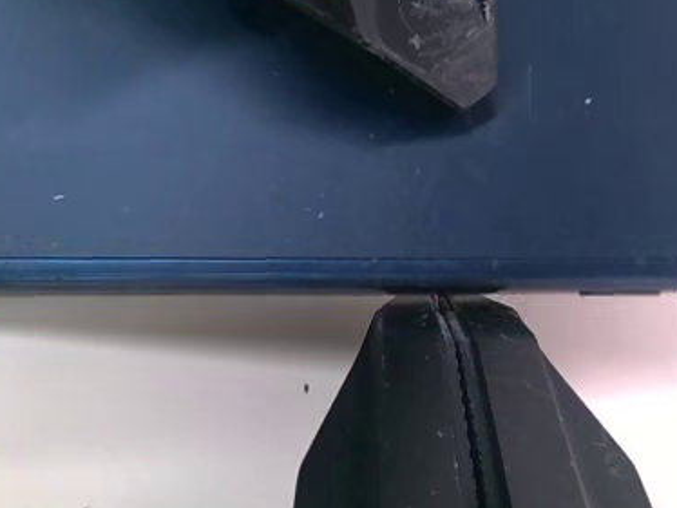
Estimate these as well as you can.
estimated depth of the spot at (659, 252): 0.091 m
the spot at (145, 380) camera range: 0.108 m
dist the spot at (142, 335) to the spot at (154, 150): 0.032 m
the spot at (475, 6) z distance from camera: 0.089 m
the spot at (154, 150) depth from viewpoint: 0.092 m
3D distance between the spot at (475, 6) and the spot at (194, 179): 0.041 m
